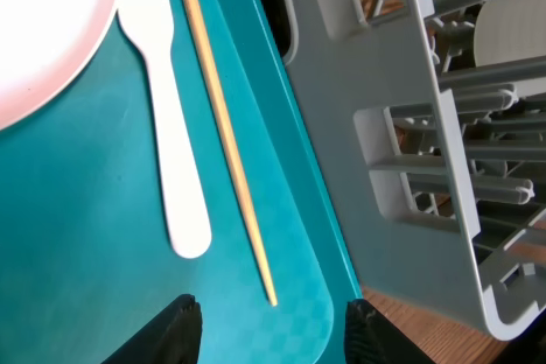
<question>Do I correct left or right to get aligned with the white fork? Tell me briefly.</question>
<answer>left</answer>
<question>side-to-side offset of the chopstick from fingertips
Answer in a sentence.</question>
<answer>It comes to 21 mm to the left.</answer>
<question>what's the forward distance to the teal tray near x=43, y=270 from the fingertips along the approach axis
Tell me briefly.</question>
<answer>Approximately 66 mm.</answer>
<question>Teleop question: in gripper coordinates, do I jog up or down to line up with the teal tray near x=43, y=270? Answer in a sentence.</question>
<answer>Shift down.</answer>
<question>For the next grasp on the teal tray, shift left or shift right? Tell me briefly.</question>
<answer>Looks like left.</answer>
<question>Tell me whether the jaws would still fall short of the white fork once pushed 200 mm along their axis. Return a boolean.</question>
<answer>false</answer>
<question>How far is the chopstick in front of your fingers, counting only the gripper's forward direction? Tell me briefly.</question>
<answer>Approx. 121 mm.</answer>
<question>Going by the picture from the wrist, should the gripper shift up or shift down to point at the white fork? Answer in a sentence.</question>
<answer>I'd say up.</answer>
